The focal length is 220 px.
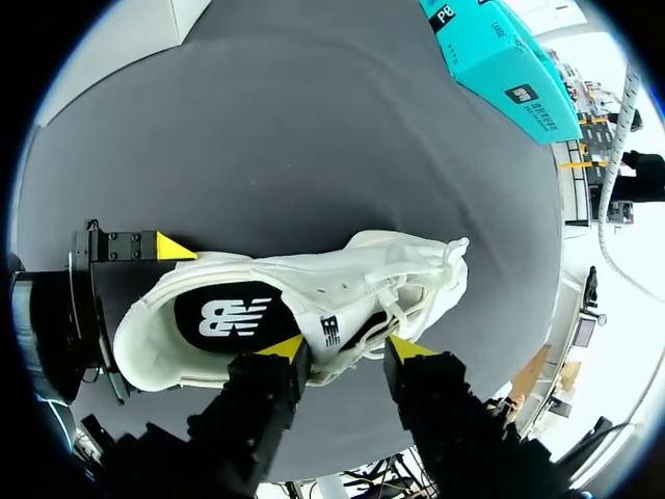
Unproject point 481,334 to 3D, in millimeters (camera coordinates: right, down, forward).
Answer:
(231, 136, 310)

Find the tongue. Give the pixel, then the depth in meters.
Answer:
[329,331], 0.106 meters

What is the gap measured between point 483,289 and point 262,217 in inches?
12.70

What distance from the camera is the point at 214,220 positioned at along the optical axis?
0.162m

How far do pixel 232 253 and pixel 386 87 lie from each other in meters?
0.247

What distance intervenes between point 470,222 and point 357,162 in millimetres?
177

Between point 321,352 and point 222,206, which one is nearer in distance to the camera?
point 321,352

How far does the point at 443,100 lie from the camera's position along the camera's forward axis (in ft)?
0.761

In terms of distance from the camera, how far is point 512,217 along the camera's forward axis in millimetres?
313

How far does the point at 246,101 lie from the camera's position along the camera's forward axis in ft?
0.505

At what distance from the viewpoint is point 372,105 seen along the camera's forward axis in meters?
0.198

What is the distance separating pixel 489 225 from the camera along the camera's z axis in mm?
284

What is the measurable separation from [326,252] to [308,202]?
0.049 metres

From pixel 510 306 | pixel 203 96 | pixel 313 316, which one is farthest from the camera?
pixel 510 306

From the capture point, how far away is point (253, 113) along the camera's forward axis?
0.521ft

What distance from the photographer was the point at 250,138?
163 millimetres

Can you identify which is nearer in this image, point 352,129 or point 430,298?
point 430,298

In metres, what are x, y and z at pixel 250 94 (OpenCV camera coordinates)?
(-0.095, -0.158, 0.154)
